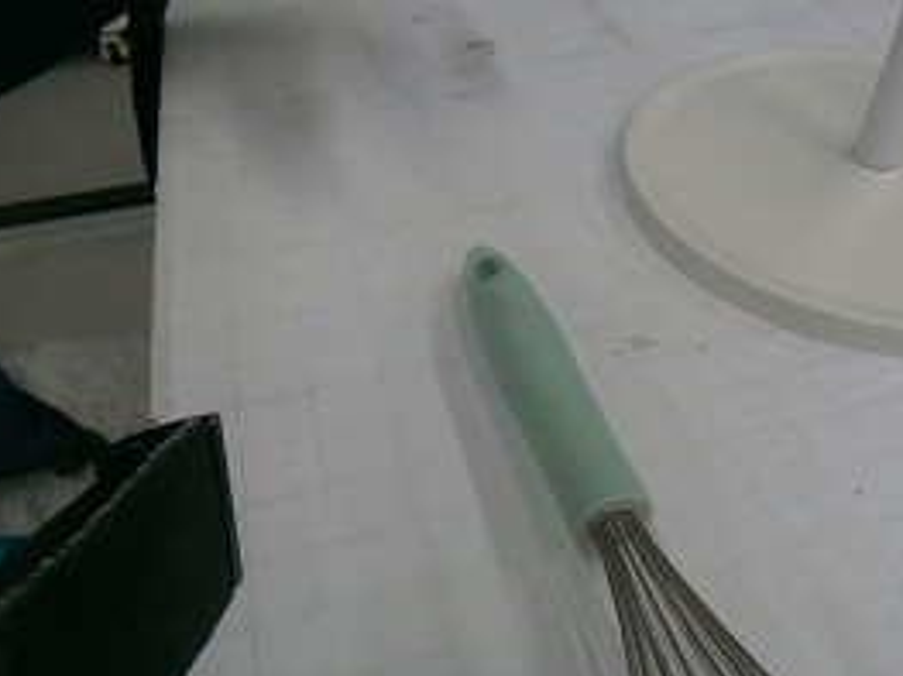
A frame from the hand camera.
Q: Measure the width of the pale green handle located at (595, 485) from the image. (in cm)
A: 2.2
Q: So how far away from us is the pale green handle located at (595, 485) in this picture, in cm?
A: 18.5
